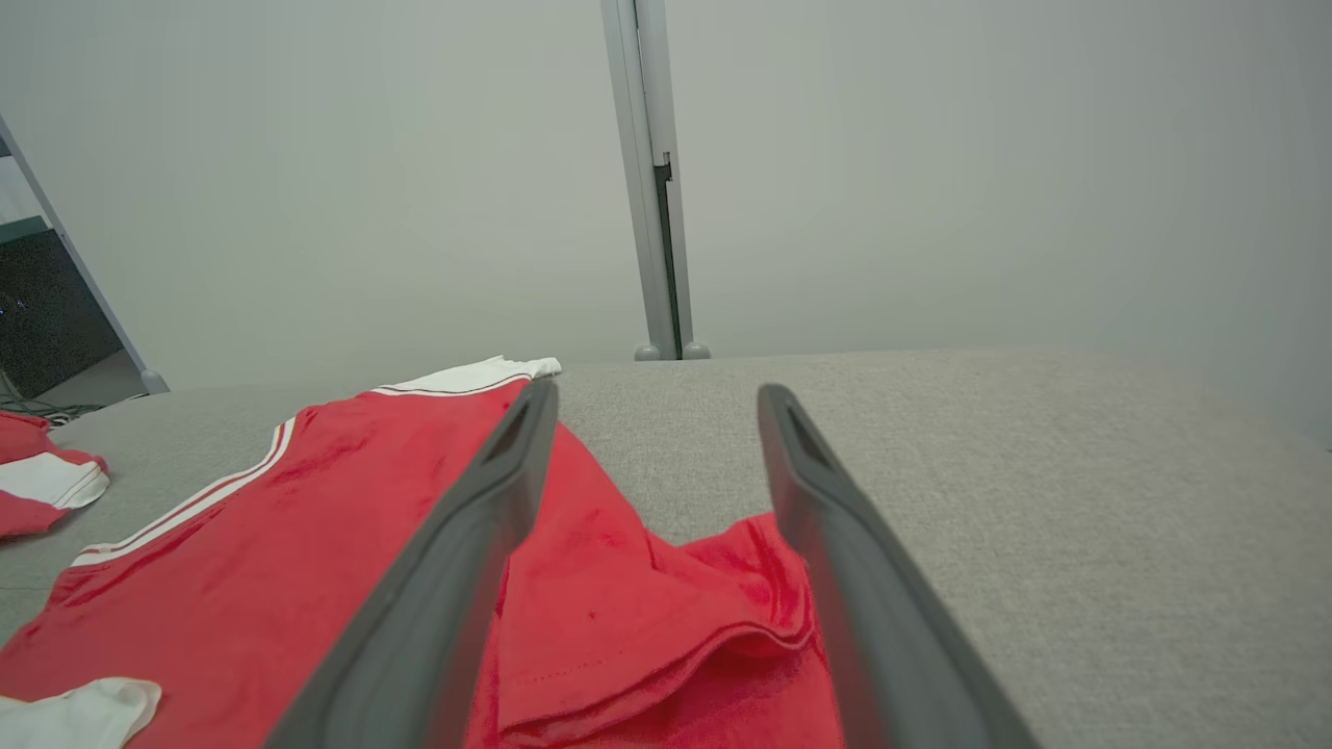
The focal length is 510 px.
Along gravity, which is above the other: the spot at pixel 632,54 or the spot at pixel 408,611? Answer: The spot at pixel 632,54
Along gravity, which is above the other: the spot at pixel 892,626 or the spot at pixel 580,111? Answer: The spot at pixel 580,111
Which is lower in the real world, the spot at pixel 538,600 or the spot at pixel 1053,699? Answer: The spot at pixel 1053,699
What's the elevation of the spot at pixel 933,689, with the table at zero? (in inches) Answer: ~5.2 inches
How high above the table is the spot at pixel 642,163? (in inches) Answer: ~4.9 inches
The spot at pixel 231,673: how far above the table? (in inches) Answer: ~0.0 inches
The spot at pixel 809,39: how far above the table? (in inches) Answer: ~9.3 inches
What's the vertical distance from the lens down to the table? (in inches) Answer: ~7.4 inches
